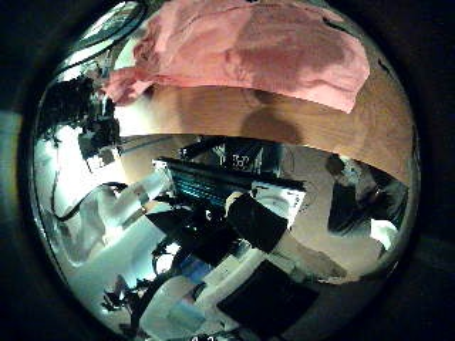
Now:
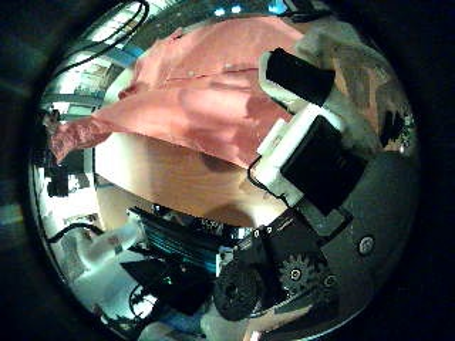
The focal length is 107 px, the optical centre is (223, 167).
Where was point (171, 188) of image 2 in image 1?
[204, 109]
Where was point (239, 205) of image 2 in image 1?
[285, 115]
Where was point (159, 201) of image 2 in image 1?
[190, 129]
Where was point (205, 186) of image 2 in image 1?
[245, 98]
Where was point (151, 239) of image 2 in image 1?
[178, 185]
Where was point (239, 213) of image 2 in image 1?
[285, 126]
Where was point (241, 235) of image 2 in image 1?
hidden
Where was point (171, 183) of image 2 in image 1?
[204, 104]
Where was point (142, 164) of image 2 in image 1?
[170, 96]
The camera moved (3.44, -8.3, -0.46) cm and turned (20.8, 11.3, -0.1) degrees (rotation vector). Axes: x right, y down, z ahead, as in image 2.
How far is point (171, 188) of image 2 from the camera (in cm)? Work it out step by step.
Match in image 1: (204, 109)
Lens distortion: too large to triangulate
Estimated depth ≈ 21.2 cm
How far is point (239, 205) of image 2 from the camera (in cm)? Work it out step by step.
Match in image 1: (285, 115)
Lens distortion: too large to triangulate
Estimated depth ≈ 17.1 cm
